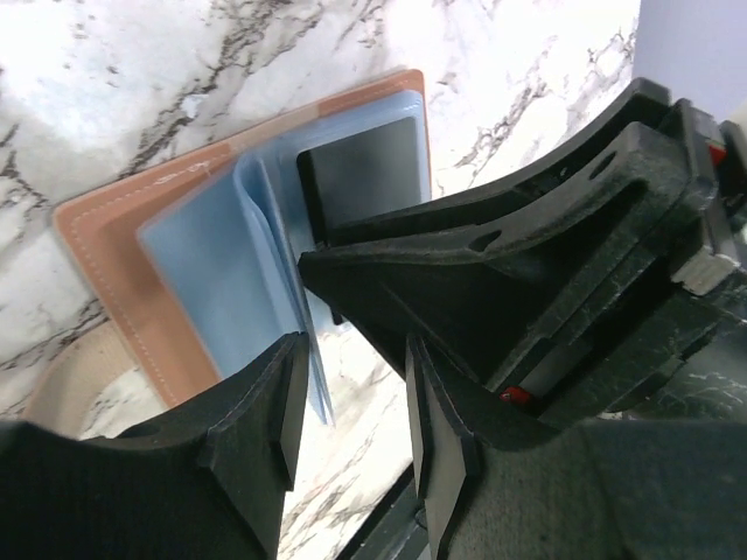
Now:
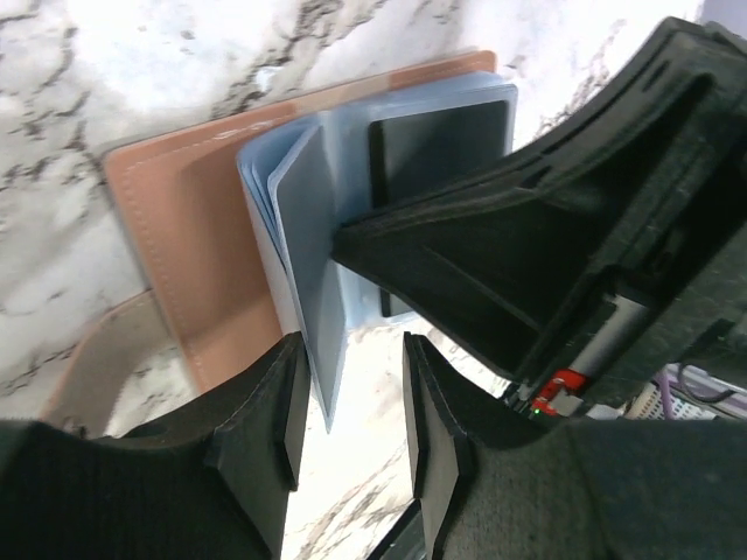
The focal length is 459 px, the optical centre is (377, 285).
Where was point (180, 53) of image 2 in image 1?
[105, 86]
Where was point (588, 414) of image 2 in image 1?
hidden
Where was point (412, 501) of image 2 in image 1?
[380, 500]
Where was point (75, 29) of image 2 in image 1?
[2, 70]
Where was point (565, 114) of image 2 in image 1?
[505, 125]
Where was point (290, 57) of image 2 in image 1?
[215, 85]
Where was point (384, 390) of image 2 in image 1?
[339, 392]
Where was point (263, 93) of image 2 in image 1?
[191, 119]
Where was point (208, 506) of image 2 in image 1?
on the gripper
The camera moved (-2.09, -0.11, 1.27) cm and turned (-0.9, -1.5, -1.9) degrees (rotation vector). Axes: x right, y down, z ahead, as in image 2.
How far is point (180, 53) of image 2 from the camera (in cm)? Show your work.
Same point in image 1: (105, 86)
Lens distortion: small
With the camera's turn undone = (105, 86) rotated by (0.9, 1.5, 1.9) degrees = (126, 72)
Shift in x = 126 − 180 = -54 px
Pixels from centre = 126 − 377 = -251 px
Depth = (focal length × move right − pixels from centre × move ahead) ÷ shift = (459 × (-2.09) − (-251) × 1.27) ÷ (-54) = (-959.31 − (-318.77)) ÷ (-54) = -640.54 ÷ (-54) = 11.9 cm
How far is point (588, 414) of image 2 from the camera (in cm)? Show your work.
Same point in image 1: hidden, so can't triangulate
Depth by eye ≈ 13.2 cm
